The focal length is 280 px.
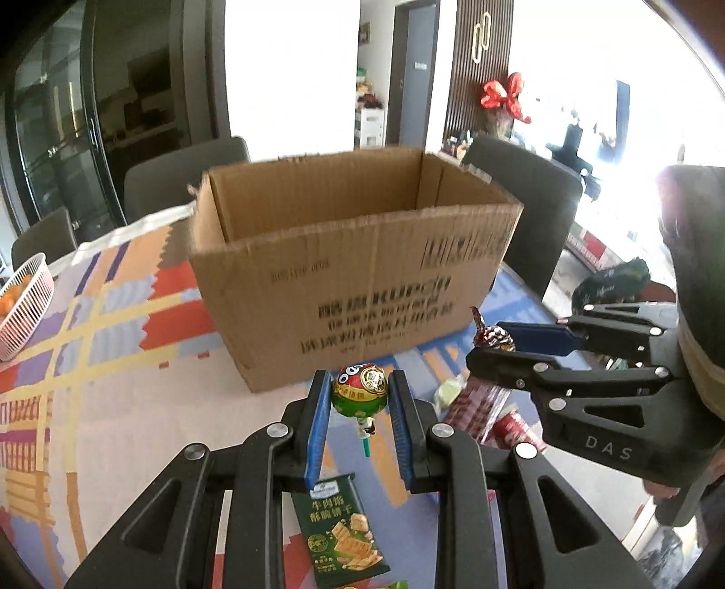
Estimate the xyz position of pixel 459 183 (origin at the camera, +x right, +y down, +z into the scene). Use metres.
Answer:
(0.099, -0.124, 0.244)

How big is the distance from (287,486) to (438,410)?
18.5 centimetres

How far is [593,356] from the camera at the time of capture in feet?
0.86

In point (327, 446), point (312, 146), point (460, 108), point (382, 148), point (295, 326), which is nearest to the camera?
point (295, 326)

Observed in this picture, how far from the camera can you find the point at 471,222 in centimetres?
16.8

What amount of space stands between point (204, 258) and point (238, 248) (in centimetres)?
1.9

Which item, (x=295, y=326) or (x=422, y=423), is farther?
(x=295, y=326)

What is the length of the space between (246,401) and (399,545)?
6.95 inches

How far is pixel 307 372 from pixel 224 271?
126 millimetres

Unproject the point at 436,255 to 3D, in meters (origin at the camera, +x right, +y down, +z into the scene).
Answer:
(0.052, -0.035, 0.179)

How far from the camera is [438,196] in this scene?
0.28m

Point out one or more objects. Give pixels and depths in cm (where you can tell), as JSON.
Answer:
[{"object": "green lollipop", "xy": [360, 390], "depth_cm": 11.0}, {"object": "green cracker packet", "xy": [340, 530], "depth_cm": 14.7}, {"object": "open cardboard box", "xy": [354, 272], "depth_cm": 16.5}, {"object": "white basket", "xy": [23, 308]}, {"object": "pale green candy", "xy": [447, 390], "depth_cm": 23.0}]

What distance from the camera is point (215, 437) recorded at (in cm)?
19.7

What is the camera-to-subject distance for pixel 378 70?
2.62 meters

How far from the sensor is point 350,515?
6.10 inches

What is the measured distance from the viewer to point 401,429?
85 mm

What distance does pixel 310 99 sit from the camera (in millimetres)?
1016

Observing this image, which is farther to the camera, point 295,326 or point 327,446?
point 327,446
